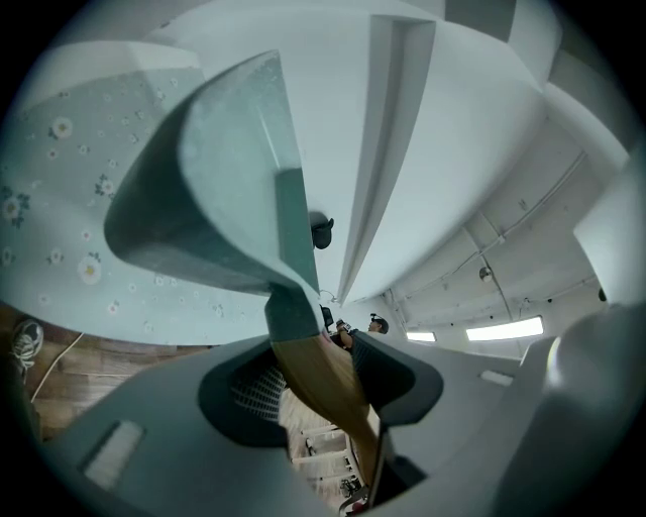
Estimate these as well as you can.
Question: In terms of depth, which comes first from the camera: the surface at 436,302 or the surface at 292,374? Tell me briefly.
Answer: The closer one is the surface at 292,374.

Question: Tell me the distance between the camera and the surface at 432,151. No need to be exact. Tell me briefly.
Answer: I'd estimate 56cm.

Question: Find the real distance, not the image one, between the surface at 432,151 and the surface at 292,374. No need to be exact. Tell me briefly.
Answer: Close to 95cm.

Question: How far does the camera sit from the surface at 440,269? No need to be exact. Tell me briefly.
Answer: The depth is 227cm.

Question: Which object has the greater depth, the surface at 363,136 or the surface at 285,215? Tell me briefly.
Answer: The surface at 363,136.

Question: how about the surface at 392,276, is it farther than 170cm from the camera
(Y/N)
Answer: Y

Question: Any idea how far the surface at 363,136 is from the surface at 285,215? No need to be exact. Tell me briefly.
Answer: Straight line: 71cm.

